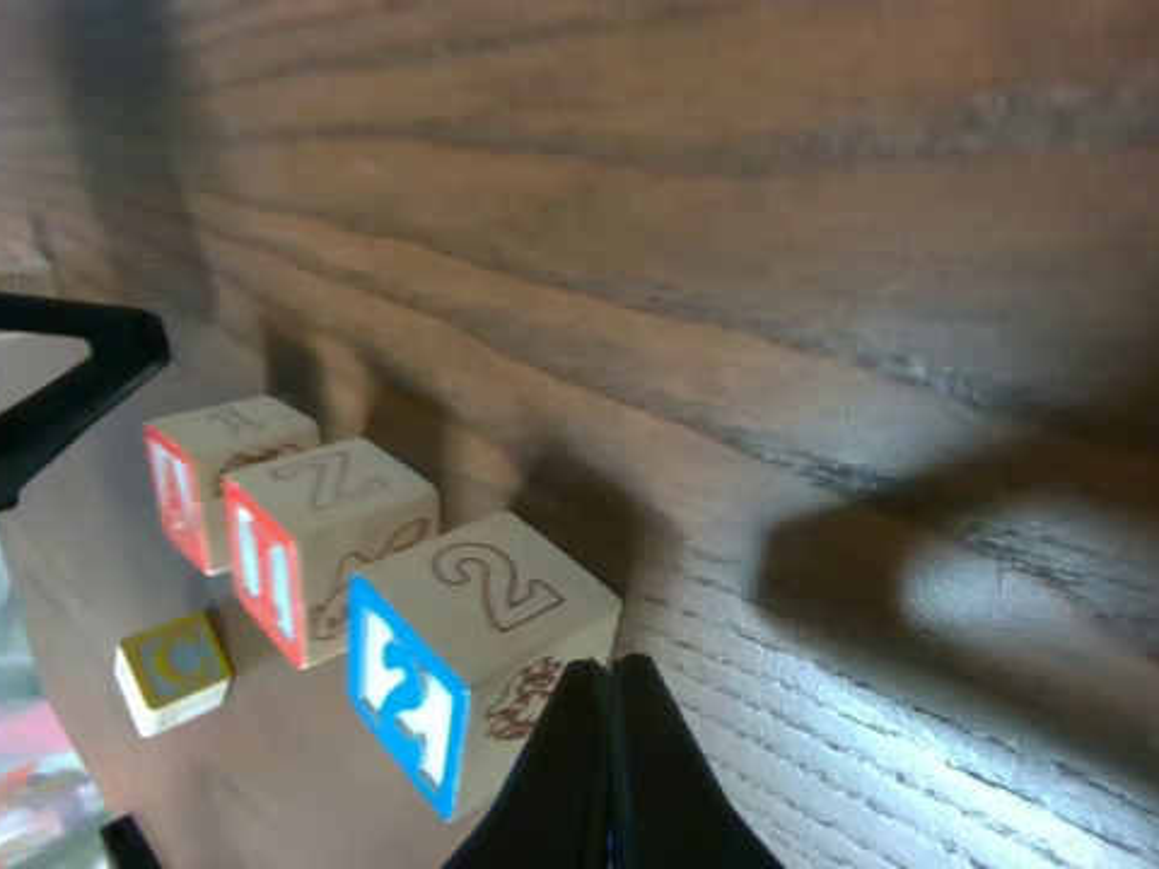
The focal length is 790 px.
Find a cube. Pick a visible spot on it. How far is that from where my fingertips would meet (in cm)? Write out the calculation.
Where the fingertips would meet: at (597, 718), depth ≈ 9.5 cm
Cube: at (479, 607), depth ≈ 11.4 cm
Forward = object depth - fingertip depth = 11.4 - 9.5 = 1.9 cm
Right of the fingertips ≈ -1.7 cm
Down from the fingertips ≈ -0.9 cm
Total distance = √(forward² + right² + down²) = √(1.9² + (-1.7)² + (-0.9)²) = 2.7 cm
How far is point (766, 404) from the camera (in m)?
0.094
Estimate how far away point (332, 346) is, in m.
0.170
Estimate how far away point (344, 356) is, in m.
0.166
